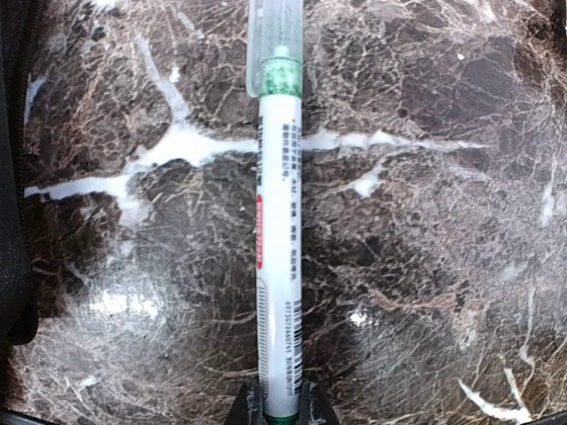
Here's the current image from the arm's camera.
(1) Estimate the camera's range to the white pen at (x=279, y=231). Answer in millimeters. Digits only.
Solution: 83
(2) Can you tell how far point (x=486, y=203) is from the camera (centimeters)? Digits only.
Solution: 10.7
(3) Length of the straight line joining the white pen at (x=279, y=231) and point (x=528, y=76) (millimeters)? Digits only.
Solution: 116
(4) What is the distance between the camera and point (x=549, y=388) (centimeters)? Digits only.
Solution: 11.2
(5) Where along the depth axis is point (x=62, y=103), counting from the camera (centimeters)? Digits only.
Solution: 10.1
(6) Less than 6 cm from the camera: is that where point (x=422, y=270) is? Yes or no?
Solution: No
